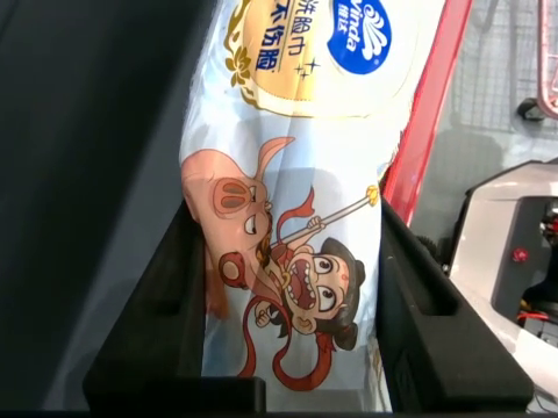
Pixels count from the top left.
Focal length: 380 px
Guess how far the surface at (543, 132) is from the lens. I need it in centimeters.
113.1 centimeters.
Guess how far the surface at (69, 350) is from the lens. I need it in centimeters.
22.0 centimeters.
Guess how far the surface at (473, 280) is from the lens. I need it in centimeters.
82.6 centimeters.
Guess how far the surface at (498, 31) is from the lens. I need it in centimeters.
121.1 centimeters.
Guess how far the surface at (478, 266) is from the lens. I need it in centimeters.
83.4 centimeters.
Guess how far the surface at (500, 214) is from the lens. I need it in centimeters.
85.7 centimeters.
